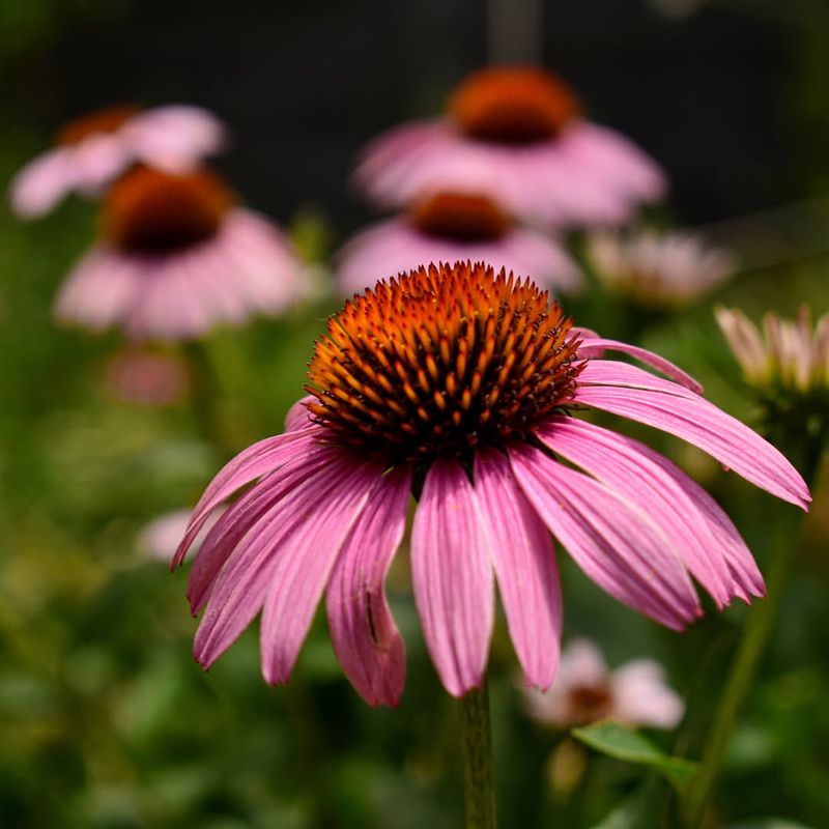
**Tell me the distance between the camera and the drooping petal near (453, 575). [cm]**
23.0

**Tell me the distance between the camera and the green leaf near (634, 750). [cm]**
26.1

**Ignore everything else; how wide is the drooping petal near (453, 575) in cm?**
1.1

